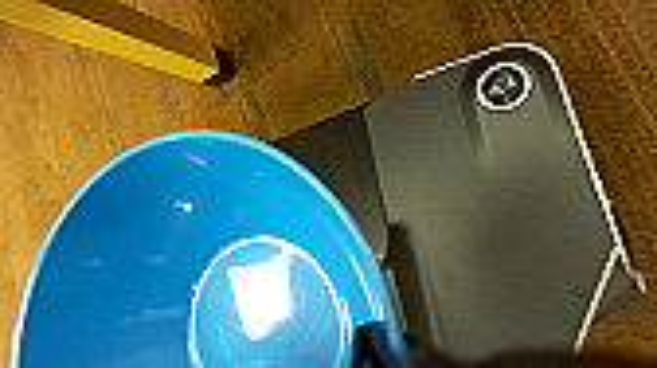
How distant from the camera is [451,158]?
0.426 metres

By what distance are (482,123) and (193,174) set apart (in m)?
0.352

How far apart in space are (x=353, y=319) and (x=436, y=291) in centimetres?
29.6

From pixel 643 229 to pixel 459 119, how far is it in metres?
0.387

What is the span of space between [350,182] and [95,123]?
1.174 metres

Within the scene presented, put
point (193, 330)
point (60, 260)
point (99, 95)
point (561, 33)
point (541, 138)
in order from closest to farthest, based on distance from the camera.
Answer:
point (60, 260) → point (193, 330) → point (541, 138) → point (561, 33) → point (99, 95)

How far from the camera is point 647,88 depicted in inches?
21.55

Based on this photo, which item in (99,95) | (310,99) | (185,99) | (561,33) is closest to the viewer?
(561,33)

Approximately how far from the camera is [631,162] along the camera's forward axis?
1.828ft

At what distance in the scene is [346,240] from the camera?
0.451 feet

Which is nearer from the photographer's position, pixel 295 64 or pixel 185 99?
pixel 295 64

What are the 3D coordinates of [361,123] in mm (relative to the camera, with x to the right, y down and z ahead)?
(51, -91, 533)

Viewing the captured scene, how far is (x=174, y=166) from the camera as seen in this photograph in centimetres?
16.1

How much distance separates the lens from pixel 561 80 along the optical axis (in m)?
0.376

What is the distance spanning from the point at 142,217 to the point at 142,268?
0.026 m

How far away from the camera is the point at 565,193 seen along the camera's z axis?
0.367 metres

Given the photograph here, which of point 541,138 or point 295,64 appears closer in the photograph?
point 541,138

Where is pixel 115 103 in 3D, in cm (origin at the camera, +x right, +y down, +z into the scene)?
(-73.4, -27.8, 122.2)

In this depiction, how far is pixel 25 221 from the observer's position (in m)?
1.560

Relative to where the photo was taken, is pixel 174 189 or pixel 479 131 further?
pixel 479 131

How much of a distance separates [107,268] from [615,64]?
731 mm

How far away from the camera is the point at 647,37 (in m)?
0.547

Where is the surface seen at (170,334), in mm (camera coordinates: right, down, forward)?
(-81, 78, 181)
